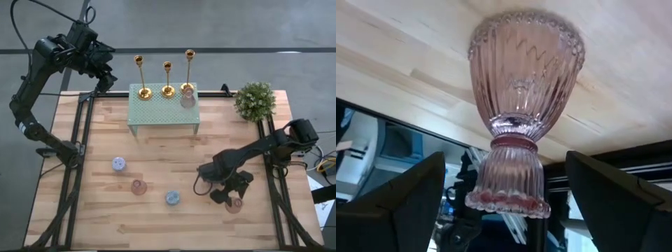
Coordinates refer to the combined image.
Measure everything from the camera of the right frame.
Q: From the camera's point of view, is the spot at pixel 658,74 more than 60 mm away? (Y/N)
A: Y
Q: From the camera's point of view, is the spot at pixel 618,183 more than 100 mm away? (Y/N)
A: N
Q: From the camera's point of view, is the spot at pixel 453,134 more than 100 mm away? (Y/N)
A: Y
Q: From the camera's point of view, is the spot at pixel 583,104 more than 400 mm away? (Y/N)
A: N
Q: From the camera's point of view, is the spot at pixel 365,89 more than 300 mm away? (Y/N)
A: N
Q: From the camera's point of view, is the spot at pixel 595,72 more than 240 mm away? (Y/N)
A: N
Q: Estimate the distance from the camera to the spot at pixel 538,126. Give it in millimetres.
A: ~129 mm
